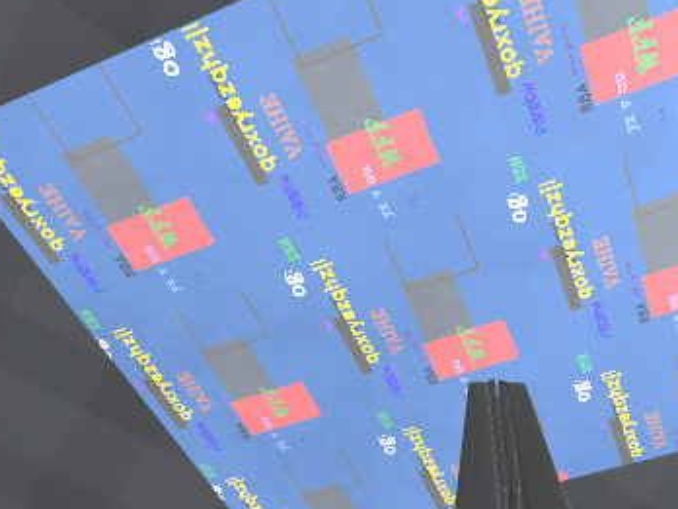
The depth of the book located at 573,153 is 11.4 cm.
The depth of the surface at 209,469 is 17.9 cm.
The depth of the surface at 115,34 is 13.6 cm.
The depth of the surface at 634,164 is 11.3 cm.
